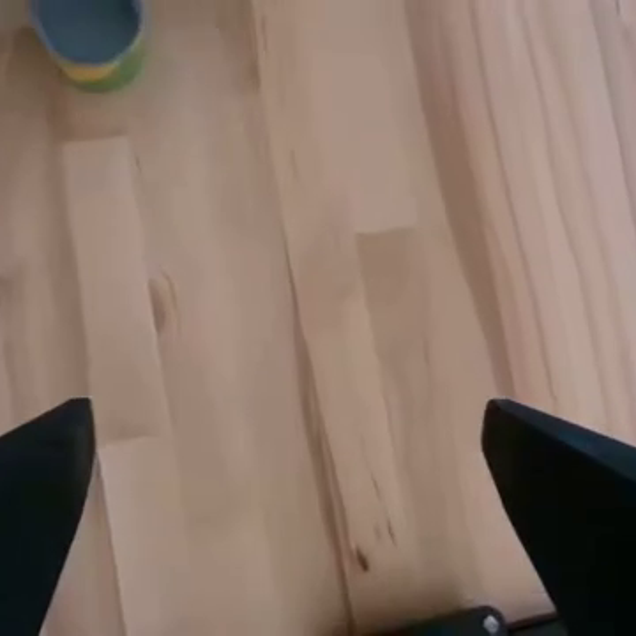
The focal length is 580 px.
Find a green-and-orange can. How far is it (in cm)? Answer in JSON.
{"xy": [92, 29], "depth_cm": 35.1}
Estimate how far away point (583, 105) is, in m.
0.412
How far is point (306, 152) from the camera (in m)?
0.381
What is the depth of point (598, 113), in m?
0.413
